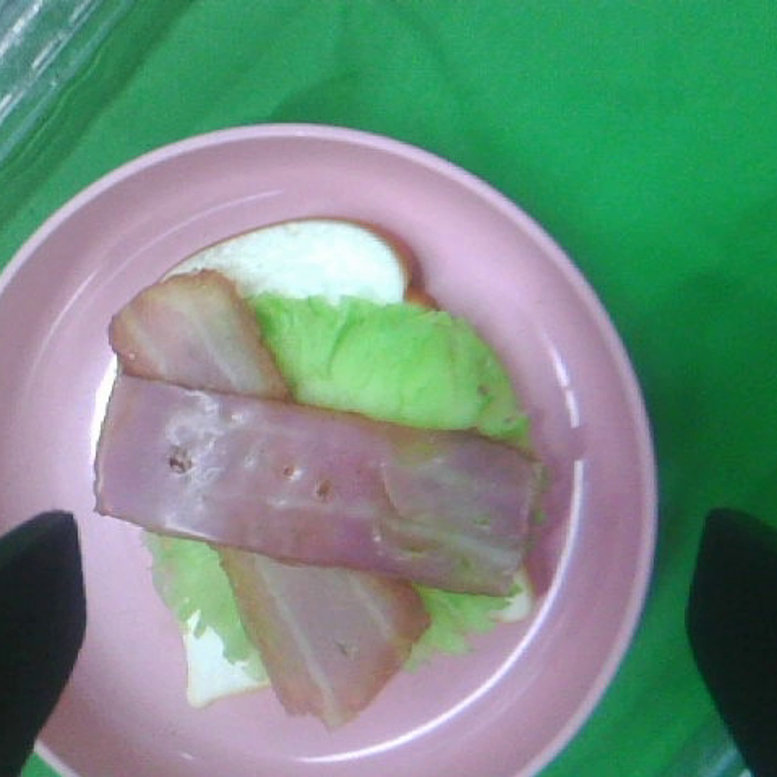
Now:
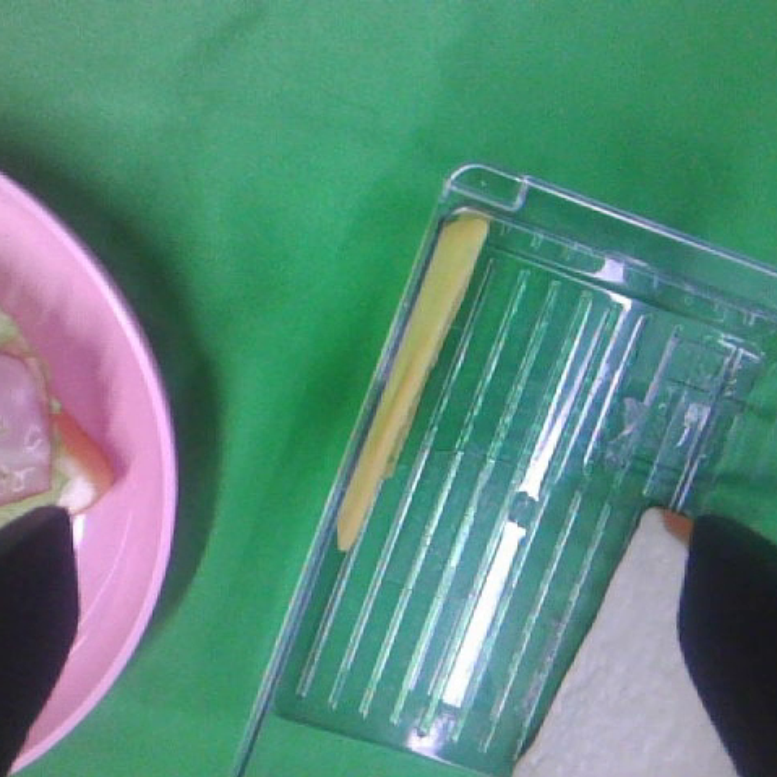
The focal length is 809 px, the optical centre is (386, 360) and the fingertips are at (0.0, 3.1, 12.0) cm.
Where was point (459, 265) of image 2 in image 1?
out of view
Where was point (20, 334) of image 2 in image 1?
[528, 436]
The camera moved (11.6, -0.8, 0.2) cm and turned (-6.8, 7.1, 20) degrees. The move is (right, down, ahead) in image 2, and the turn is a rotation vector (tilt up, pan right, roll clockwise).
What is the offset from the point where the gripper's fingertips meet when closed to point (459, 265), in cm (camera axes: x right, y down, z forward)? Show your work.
Same point in image 1: out of view, so can't triangulate
Depth by eye ≈ 19.5 cm
Right of the camera = (x − centre x) × depth ÷ focal length = (459 − 386) × 19.5 ÷ 809 = 1.8 cm
Down from the camera = (y − centre y) × depth ÷ focal length = (265 − 360) × 19.5 ÷ 809 = -2.3 cm
From the fingertips = (right, down, depth) − fingertips = (1.8, -2.3, 19.5) − (0.0, 3.1, 12.0) = (1.8, -5.4, 7.5) cm
Between the fingers? no
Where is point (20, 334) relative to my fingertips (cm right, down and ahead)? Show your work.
Same point in image 1: (528, 436)
Lens distortion: small
Corrected for the turn = (528, 436) rotated by (6.8, -7.1, -20) degrees = (429, 306)
Shift in x = 429 − 20 = 409 px
Pixels from centre = 429 − 386 = 43 px
Depth = (focal length × move right − pixels from centre × move ahead) ÷ shift = (809 × 11.6 − 43 × 0.2) ÷ 409 = (9384.4 − 8.6) ÷ 409 = 9375.8 ÷ 409 = 22.9 cm
Right of the camera = (x − centre x) × depth ÷ focal length = (20 − 386) × 22.9 ÷ 809 = -10.4 cm
Down from the camera = (y − centre y) × depth ÷ focal length = (334 − 360) × 22.9 ÷ 809 = -0.7 cm
From the fingertips = (right, down, depth) − fingertips = (-10.4, -0.7, 22.9) − (0.0, 3.1, 12.0) = (-10.4, -3.8, 10.9) cm
Between the fingers? no
